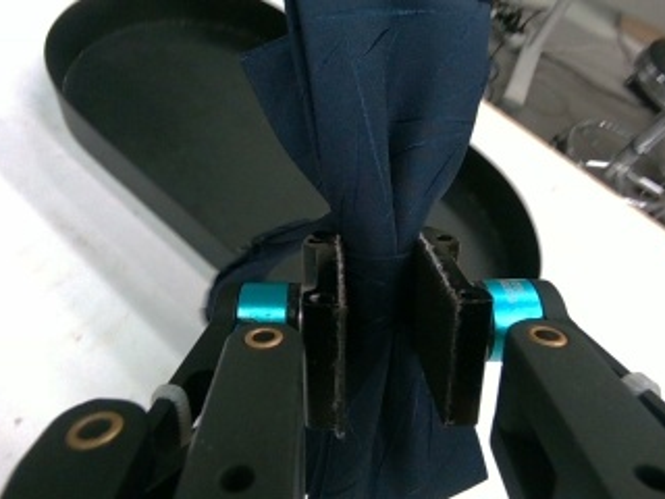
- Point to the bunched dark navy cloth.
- (377,156)
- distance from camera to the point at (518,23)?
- About 176.6 cm
